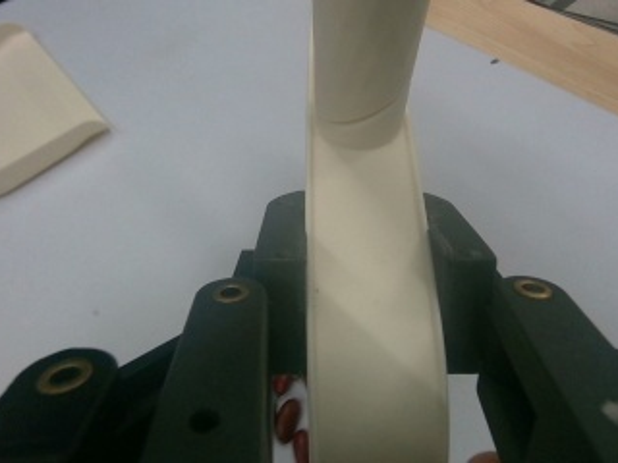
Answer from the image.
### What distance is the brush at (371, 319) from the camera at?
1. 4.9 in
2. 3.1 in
2

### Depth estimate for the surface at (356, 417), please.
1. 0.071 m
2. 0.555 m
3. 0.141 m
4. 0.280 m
1

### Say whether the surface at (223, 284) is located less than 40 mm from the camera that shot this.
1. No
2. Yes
1

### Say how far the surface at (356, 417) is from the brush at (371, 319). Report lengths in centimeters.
1.7 cm

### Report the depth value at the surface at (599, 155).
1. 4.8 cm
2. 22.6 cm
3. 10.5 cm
2

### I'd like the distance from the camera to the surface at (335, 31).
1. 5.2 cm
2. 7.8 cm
2

